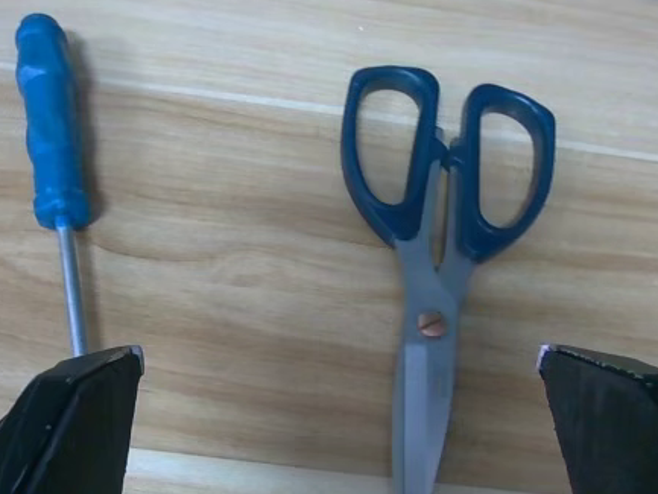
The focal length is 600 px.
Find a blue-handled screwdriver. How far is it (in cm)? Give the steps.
Location: (50, 131)
Endpoints: (32, 187), (86, 180)
Size in pixels = √((86 - 32)² + (187 - 180)²) = 54 px
Actual size ≈ 1.8 cm
Distance from the camera = focal length · actual size / size in pixels = 600 · 1.8 / 54 = 20.0 cm
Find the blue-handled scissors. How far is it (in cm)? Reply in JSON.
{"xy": [429, 357], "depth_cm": 19.1}
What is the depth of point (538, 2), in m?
0.255
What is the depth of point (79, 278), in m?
0.199
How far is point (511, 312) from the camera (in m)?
0.203
